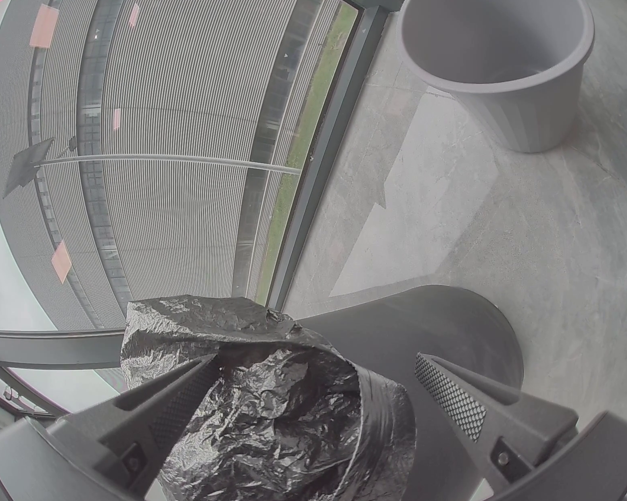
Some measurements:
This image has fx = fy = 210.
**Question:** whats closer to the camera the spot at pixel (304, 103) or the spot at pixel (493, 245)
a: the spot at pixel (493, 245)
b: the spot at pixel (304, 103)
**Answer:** a

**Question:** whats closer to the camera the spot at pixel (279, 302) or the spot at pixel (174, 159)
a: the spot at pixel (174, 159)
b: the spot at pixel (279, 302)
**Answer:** a

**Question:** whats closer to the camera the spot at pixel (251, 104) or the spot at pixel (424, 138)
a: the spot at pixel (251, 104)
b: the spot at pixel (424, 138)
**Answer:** b

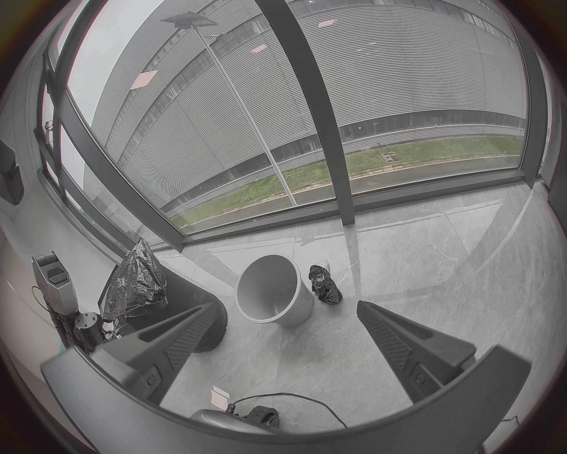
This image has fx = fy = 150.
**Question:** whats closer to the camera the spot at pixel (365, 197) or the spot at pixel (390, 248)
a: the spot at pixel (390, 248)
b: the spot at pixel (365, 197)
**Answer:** a

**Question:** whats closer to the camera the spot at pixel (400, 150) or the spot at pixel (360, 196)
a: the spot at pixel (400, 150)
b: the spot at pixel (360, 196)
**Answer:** a

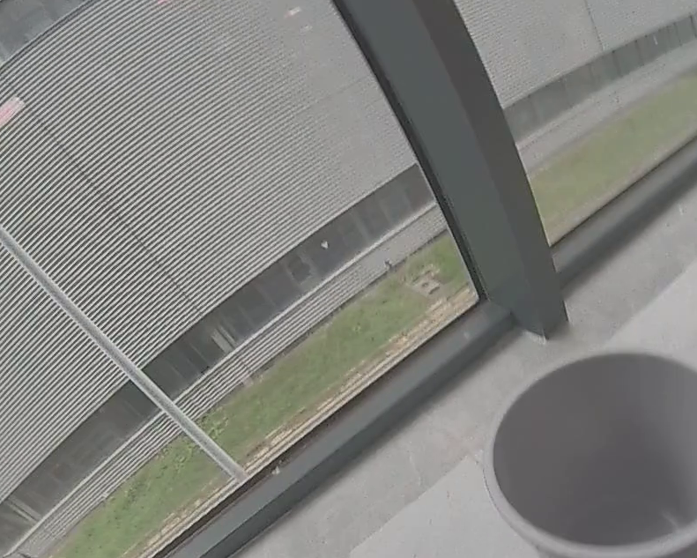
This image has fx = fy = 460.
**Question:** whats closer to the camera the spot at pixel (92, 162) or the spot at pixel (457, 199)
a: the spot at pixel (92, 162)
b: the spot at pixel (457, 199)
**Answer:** a

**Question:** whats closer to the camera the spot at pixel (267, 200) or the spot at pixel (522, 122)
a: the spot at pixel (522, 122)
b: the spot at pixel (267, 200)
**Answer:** b

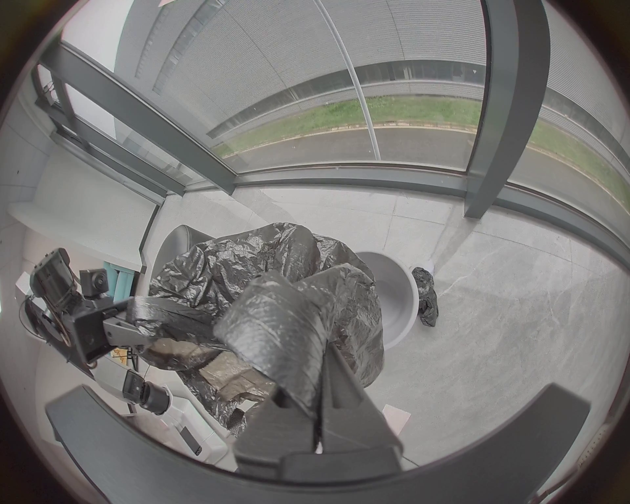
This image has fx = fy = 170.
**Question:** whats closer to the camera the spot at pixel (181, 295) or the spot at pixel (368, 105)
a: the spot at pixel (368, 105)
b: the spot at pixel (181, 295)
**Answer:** b

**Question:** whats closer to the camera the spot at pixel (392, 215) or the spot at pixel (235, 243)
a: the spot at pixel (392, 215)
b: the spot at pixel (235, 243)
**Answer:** b

